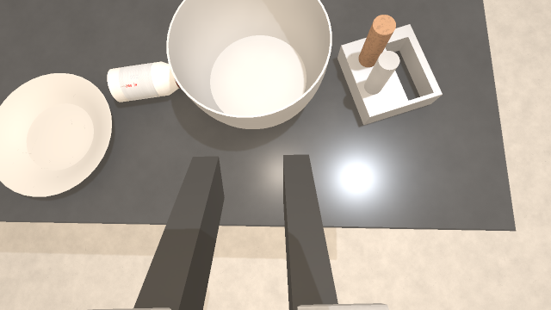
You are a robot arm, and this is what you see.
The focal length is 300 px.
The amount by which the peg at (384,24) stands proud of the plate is 70 mm.
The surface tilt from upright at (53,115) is 90°.
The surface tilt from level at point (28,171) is 28°.
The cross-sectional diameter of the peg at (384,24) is 24 mm.
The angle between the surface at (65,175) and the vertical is 62°.
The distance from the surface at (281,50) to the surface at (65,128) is 320 mm.
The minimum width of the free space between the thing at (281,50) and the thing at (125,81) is 12 mm.
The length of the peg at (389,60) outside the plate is 64 mm.
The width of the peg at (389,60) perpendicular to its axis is 22 mm.
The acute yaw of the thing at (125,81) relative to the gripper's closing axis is 6°.
